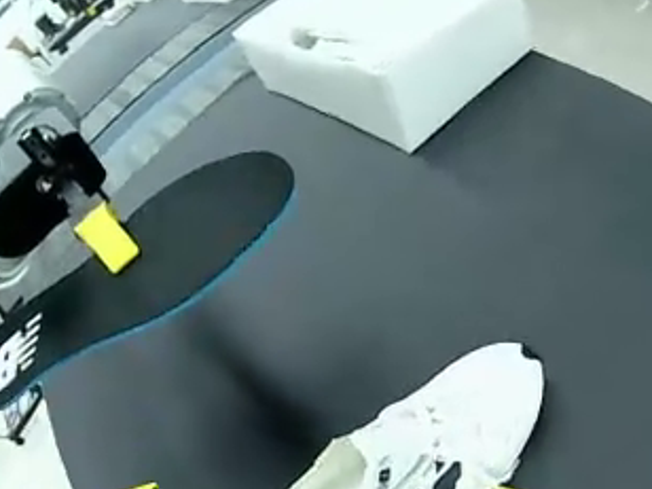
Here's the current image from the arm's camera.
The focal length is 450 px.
Can you tell how far the shoe at [401, 458] is from the camera? In mm, please.
Answer:
268 millimetres
In this picture, how far from the camera is the surface at [229, 187]? In mm, please.
Answer:
273 millimetres
How far away does the surface at [602, 265] sit from the point where this was shot? In mm, please.
Answer:
408 millimetres
Estimate how far from the lens the surface at [92, 83] is. In mm, please.
Answer:
1421 millimetres
The surface at [439, 202] — depth? In mm, please.
Answer:
527 millimetres
From the viewpoint of this shot, is the surface at [604, 320] under 200 millimetres away? Return a boolean.
Answer:
false
camera to the surface at [401, 39] distance pls
In mm, please.
Answer:
506 millimetres
